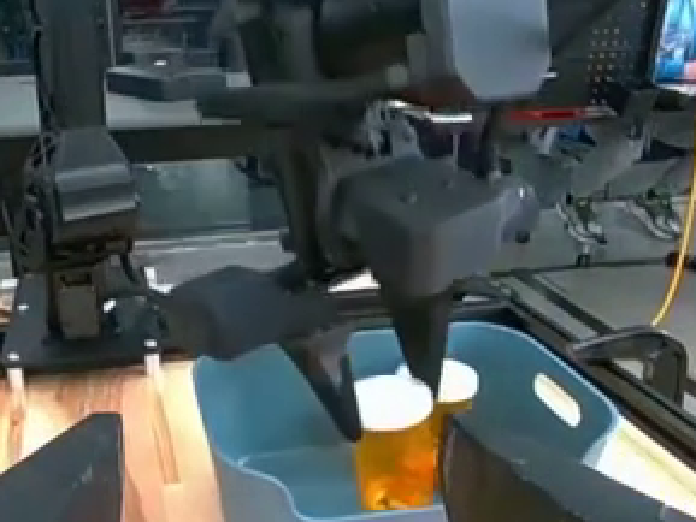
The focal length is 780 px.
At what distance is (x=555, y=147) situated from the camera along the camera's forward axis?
354.4cm

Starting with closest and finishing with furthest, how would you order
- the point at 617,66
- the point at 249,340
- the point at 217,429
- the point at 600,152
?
the point at 249,340 < the point at 217,429 < the point at 617,66 < the point at 600,152

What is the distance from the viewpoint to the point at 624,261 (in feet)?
11.674

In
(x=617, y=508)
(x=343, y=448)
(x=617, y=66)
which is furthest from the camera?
(x=617, y=66)

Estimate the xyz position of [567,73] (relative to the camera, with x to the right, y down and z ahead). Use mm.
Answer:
(610, -533, 2392)

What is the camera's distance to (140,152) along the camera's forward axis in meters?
0.970

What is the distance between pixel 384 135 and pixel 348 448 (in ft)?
0.735

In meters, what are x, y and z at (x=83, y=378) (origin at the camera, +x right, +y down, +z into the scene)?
(-0.209, 0.093, 0.590)

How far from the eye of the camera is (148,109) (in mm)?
1033

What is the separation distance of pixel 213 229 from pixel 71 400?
10.433 ft

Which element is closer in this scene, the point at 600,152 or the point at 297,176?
the point at 297,176

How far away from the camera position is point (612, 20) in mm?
2369

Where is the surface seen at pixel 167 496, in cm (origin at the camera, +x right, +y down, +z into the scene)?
(-10.8, 14.2, 45.2)

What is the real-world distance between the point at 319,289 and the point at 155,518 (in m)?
0.179

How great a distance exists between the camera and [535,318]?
690 millimetres

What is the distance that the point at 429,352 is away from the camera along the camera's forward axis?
39.5 centimetres

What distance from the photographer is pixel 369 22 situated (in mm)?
312

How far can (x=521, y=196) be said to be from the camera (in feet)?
1.157

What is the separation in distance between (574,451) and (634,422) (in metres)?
0.157

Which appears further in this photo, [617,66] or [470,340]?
[617,66]

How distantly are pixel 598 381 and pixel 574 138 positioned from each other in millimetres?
2926

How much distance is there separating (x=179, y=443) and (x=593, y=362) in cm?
31.5

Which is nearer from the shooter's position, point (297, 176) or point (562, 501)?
point (562, 501)
